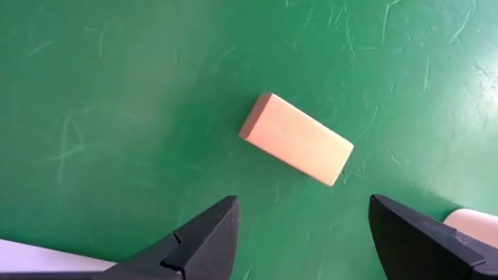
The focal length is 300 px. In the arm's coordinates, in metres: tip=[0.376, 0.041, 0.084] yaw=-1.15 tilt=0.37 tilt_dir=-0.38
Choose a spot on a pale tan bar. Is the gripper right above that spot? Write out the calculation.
Pale tan bar: at (297, 151)
Spot straight below the gripper: (263, 176)
Offset right in the image: about 0.014 m
Offset up in the image: about 0.018 m
Image right, in the arm's axes = (cos(yaw), sin(yaw)) = (cos(-1.15), sin(-1.15)) = (0.408, -0.913)
Image up, in the arm's axes = (-sin(yaw), cos(yaw)) = (0.913, 0.408)
Move = offset right * image right + offset up * image up = 0.014 * (0.408, -0.913) + 0.018 * (0.913, 0.408) = (0.022, -0.005) m
Goal = tip + move = (0.376, 0.041) + (0.022, -0.005) = (0.398, 0.036) m
Distance to move = sqrt(0.022^2 + (-0.005)^2) = 0.023 m
Lined up (within 0.02 m)? 0.023 >= 0.02, so no
